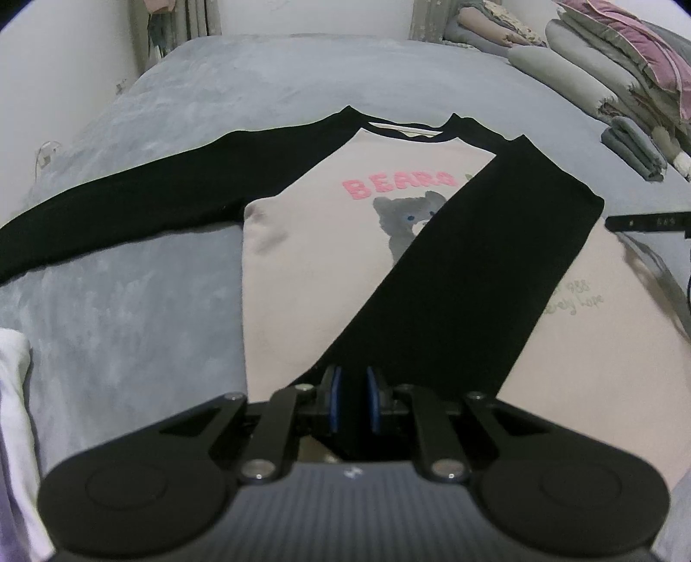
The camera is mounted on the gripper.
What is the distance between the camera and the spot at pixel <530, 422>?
Estimated at 76 millimeters.

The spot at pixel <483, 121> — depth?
Approximately 435 millimeters.

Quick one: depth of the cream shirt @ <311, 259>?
Approximately 209 millimeters.

